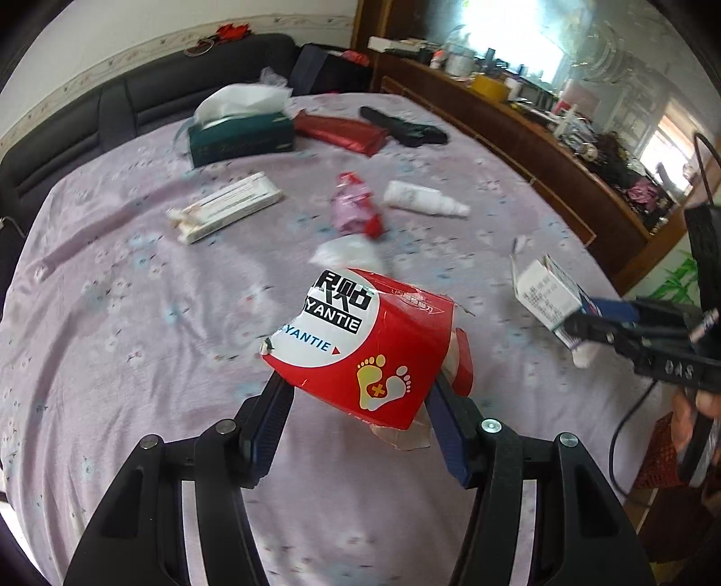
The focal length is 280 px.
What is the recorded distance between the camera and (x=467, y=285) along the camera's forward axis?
25.9 centimetres

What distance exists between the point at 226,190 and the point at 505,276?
322mm

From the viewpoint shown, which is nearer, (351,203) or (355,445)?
(355,445)

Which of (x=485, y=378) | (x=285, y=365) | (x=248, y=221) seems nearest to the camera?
(x=285, y=365)

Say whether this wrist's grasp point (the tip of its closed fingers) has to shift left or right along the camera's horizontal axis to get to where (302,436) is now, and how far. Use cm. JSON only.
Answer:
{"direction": "left", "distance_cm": 3.8}

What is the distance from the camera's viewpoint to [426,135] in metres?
0.41

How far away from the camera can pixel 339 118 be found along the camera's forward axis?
0.39 meters

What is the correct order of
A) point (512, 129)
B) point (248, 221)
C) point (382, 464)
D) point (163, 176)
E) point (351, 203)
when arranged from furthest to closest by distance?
point (512, 129) > point (163, 176) > point (248, 221) > point (351, 203) > point (382, 464)

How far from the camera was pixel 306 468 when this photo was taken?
0.15 m

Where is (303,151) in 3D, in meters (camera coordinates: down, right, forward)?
(-0.209, -0.078, 0.347)

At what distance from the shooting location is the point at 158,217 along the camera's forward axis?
0.811 feet

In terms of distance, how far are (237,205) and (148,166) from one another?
23.6cm

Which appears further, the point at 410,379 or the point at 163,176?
the point at 163,176

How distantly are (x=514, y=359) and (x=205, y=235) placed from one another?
0.32 metres

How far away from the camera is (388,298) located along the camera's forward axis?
11.1 centimetres

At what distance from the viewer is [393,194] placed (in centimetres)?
28.7

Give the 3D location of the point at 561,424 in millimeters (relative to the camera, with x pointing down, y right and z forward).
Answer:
(118, 191, 190)

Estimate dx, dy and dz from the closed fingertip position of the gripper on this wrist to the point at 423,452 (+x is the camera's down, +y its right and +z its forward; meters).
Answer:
(0.073, 0.046, 0.040)

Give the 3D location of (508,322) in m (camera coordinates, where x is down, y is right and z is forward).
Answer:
(0.022, 0.147, 0.243)

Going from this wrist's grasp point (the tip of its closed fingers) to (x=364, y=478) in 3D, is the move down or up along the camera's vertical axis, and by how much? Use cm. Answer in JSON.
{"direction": "down", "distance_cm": 8.4}

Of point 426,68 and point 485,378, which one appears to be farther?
point 426,68

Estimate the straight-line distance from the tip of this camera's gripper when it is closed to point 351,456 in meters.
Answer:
0.08

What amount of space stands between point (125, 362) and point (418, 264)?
0.28 meters

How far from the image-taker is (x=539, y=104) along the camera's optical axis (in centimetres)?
55.1

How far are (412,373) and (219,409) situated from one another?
142 millimetres

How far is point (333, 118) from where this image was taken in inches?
15.25

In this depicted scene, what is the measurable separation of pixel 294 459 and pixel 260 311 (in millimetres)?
115
